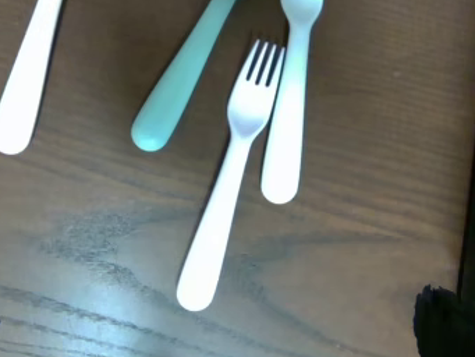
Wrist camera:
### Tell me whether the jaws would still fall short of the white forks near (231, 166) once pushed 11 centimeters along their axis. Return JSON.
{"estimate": true}

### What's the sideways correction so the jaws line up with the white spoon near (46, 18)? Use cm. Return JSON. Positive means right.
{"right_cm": -8.8}

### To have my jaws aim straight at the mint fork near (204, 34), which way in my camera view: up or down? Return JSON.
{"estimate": "up"}

